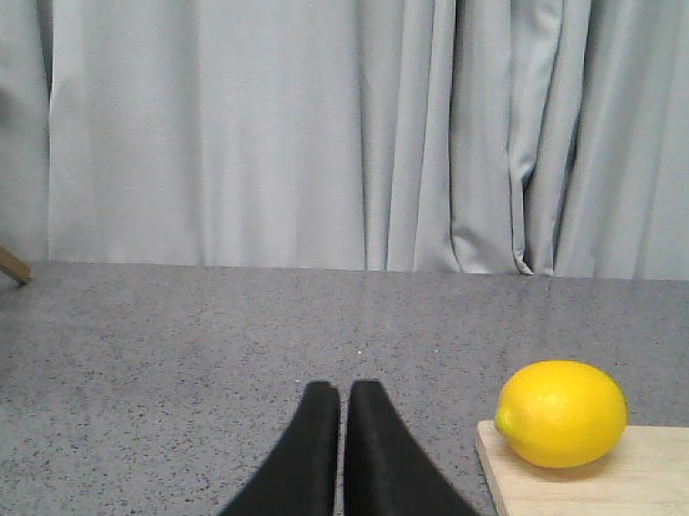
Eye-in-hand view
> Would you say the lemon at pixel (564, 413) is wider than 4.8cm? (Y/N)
Y
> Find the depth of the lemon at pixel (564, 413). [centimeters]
37.2
